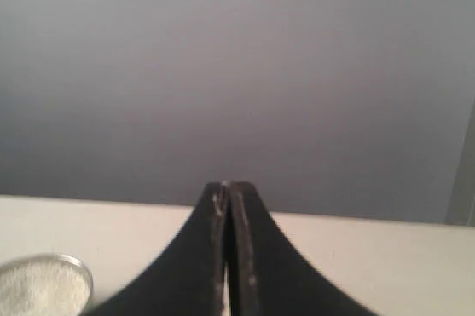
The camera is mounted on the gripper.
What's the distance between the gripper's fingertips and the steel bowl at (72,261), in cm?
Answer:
44.8 centimeters
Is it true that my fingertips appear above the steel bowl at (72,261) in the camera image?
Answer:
yes
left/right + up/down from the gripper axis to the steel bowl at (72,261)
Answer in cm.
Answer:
left 18.3 centimeters; down 27.9 centimeters
